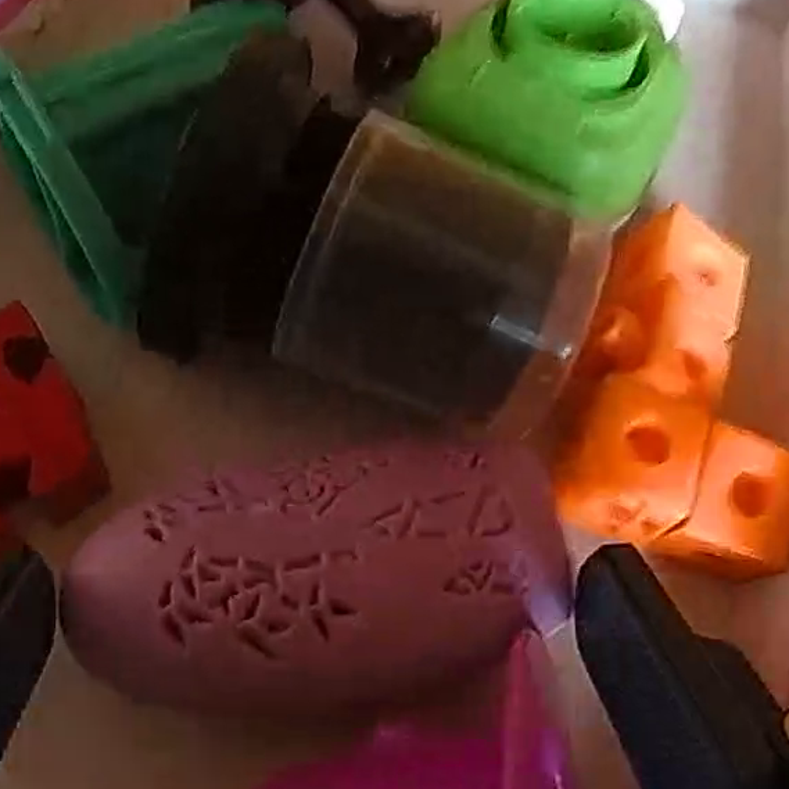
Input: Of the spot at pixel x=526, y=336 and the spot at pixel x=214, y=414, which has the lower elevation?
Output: the spot at pixel x=214, y=414
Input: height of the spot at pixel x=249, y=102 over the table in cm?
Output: ~5.4 centimeters
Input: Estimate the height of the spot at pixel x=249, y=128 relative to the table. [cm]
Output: ~5.3 centimeters
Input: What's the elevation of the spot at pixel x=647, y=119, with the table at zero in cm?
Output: ~3.5 centimeters
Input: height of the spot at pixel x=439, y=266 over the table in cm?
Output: ~4.3 centimeters
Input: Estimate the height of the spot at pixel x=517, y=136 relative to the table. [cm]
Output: ~3.3 centimeters
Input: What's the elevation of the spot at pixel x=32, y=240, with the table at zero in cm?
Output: ~0.0 centimeters
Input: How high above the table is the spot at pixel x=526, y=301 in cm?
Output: ~4.0 centimeters
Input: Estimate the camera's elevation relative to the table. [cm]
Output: ~14.2 centimeters
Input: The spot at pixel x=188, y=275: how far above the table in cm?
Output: ~3.9 centimeters
